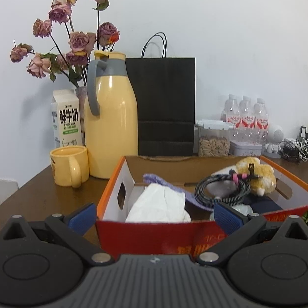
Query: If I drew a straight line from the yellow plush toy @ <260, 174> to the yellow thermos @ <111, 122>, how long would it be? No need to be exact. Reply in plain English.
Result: That's roughly 328 mm.
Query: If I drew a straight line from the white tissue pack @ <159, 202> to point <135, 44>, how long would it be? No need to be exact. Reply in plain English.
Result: That's roughly 577 mm.
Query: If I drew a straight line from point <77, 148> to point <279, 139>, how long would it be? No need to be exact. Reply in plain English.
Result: That's roughly 720 mm.
